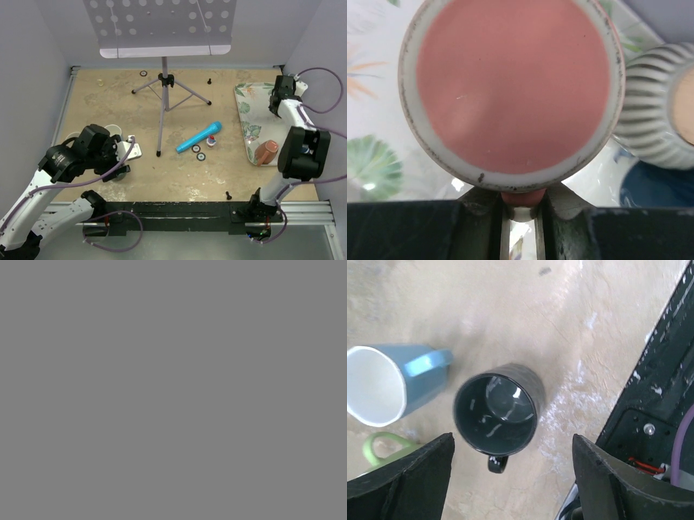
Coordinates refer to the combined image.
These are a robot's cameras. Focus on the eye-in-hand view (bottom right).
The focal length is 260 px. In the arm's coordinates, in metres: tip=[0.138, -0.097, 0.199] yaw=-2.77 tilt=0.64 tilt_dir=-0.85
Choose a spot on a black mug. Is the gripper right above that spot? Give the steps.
Black mug: at (499, 409)
Going straight down, the gripper lands at: (555, 380)
Offset right in the picture: about -0.073 m
Offset up in the picture: about -0.041 m
Picture right, in the arm's axes = (cos(yaw), sin(yaw)) = (cos(-2.77), sin(-2.77)) = (-0.932, -0.363)
Picture up, in the arm's axes = (-sin(yaw), cos(yaw)) = (0.363, -0.932)
Move = offset right * picture right + offset up * picture up = -0.073 * (-0.932, -0.363) + (-0.041) * (0.363, -0.932) = (0.053, 0.065) m
Target = tip + move = (0.138, -0.097) + (0.053, 0.065) = (0.191, -0.032) m
Distance to move = sqrt(0.053^2 + 0.065^2) = 0.084 m
Lined up (within 0.02 m)? 0.084 >= 0.02, so no
